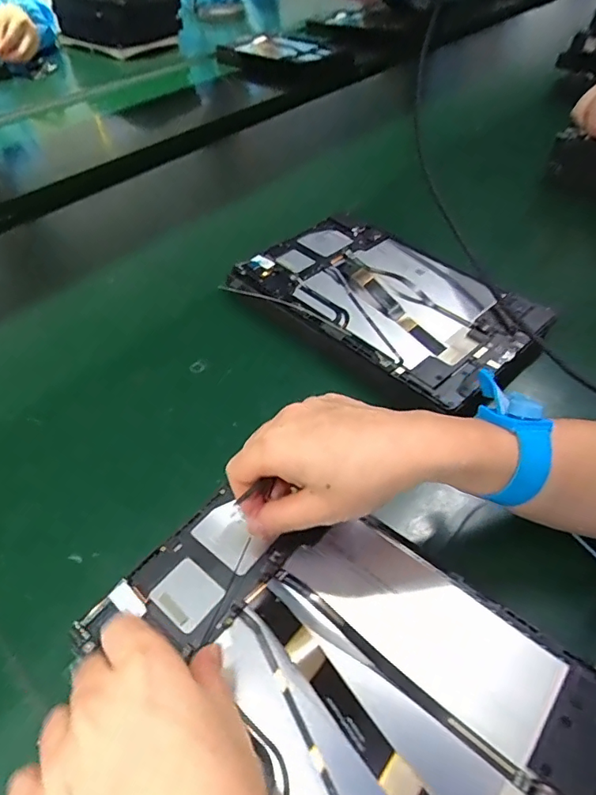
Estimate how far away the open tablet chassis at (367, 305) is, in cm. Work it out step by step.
Edges: (249, 258), (514, 380)
Physical size ≈ 25.6 cm
Apparent size = √((514 - 249)² + (380 - 258)²) = 292 px
Focal length ≈ 500 px
Distance = focal length · physical size / apparent size = 500 · 25.6 / 292 = 43.8 cm
